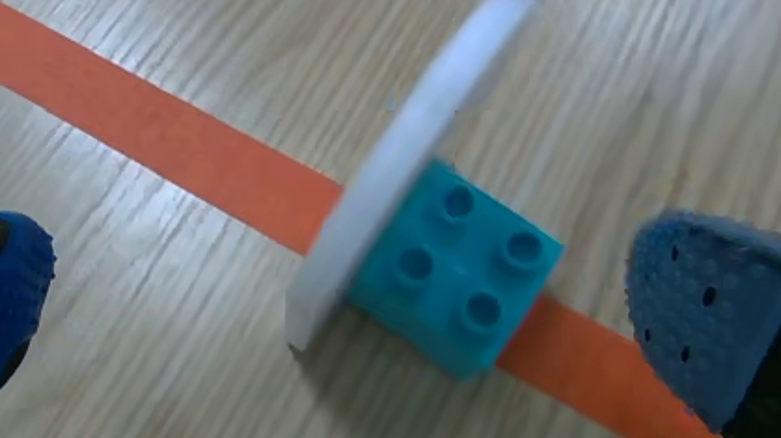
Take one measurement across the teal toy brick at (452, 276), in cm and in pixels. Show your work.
True span ≈ 3.4 cm
Edges: (408, 340), (502, 205)
Span in pixels = sqrt((502 - 408)^2 + (340 - 205)^2) = 165 px
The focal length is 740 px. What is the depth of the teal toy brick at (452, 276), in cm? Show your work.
Distance = focal length * true span / span in pixels = 740 * 3.4 / 165 = 15.2 cm
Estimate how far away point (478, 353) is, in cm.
14.4
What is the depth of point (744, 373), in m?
0.087
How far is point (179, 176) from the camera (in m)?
0.182
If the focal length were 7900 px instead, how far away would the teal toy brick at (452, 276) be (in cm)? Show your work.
Distance = focal length * true span / span in pixels = 7900 * 3.4 / 165 = 162.8 cm
